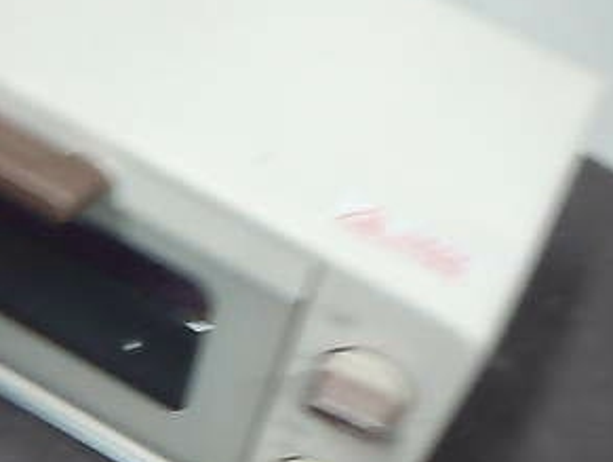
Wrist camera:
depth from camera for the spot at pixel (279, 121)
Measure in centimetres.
Roughly 36.5 cm.
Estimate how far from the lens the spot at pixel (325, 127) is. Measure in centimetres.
I'd say 37.0 cm.
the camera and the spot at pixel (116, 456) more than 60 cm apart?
no
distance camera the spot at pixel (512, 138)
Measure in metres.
Maybe 0.401 m.
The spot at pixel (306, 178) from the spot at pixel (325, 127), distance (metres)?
It comes to 0.033 m.
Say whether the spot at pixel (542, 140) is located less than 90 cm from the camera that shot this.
yes
